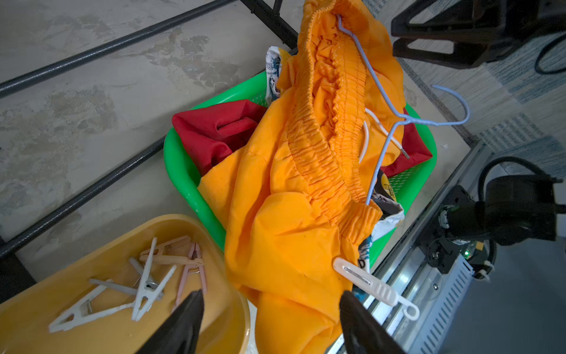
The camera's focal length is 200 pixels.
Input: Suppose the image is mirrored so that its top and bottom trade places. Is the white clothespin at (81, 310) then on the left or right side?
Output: left
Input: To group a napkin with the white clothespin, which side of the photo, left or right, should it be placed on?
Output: left
